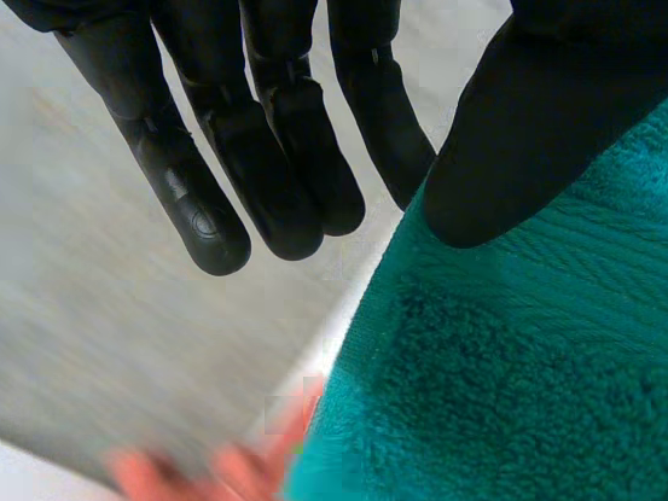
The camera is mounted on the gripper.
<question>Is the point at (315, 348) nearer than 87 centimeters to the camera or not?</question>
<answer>Yes</answer>
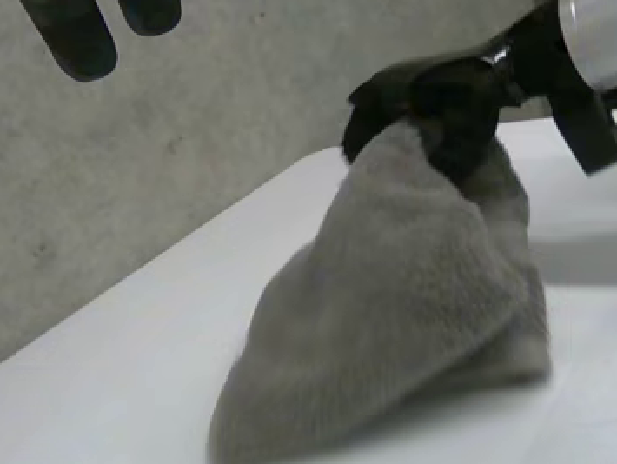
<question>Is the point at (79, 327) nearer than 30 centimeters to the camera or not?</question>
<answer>No</answer>
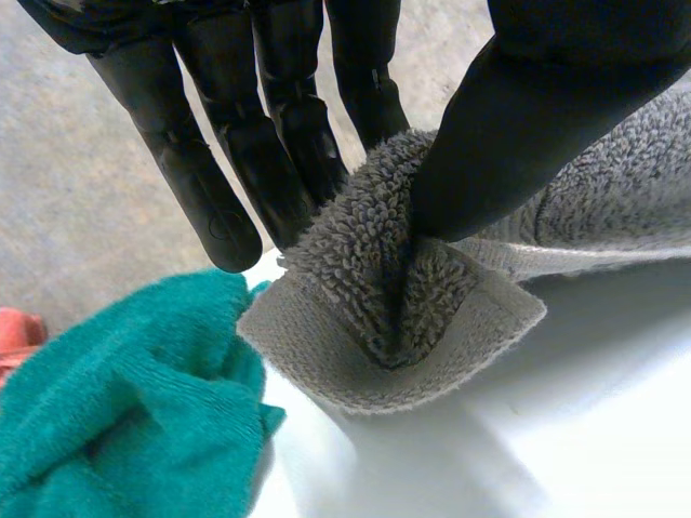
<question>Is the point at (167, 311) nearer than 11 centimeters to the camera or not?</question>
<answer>No</answer>
